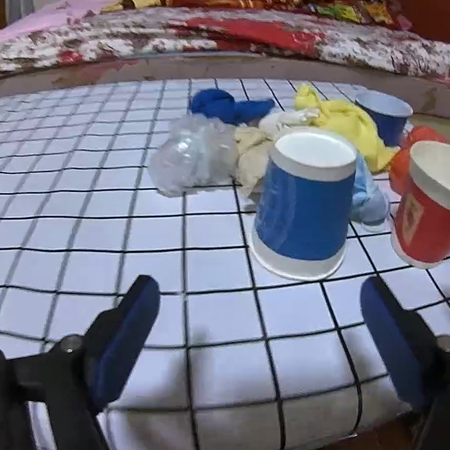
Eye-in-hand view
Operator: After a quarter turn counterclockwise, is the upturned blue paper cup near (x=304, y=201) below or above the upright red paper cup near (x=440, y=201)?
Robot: Below
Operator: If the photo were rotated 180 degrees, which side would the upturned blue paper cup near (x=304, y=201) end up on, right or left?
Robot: Left
